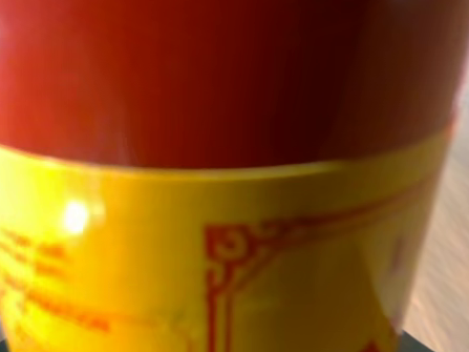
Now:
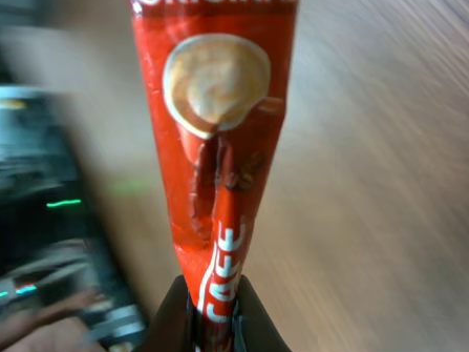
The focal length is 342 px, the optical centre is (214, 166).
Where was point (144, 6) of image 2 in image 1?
moved
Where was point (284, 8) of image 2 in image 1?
moved
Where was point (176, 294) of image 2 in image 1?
on the gripper
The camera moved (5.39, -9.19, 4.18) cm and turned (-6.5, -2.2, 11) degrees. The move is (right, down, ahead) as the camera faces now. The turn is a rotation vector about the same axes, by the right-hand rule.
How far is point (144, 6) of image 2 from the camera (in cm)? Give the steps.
Same point in image 1: it moved, so can't triangulate
Depth by eye ≈ 4.8 cm
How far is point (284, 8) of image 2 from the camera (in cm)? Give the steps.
Same point in image 1: it moved, so can't triangulate
Depth by eye ≈ 5.2 cm
